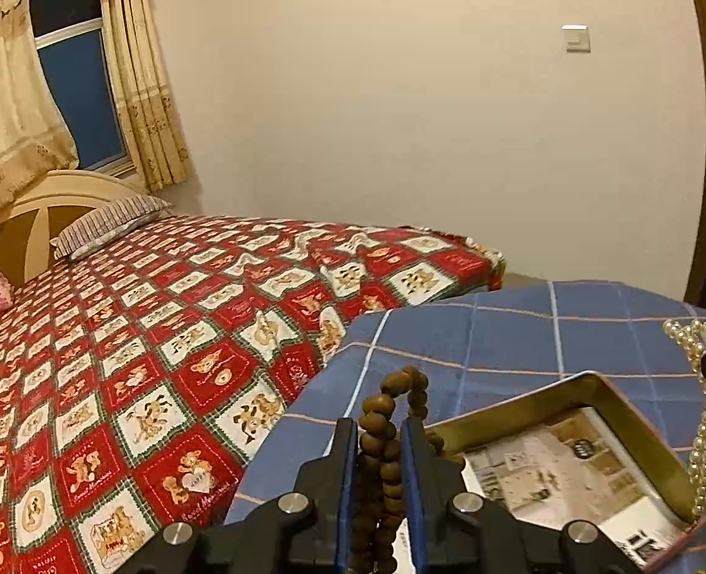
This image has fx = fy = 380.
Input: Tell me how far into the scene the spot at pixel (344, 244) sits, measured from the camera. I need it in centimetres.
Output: The depth is 69.8 cm.
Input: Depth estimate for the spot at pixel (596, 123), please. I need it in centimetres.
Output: Around 100.5 cm.
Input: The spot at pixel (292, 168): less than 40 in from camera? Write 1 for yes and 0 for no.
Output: 0
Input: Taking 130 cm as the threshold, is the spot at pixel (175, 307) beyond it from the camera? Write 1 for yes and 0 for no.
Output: 0
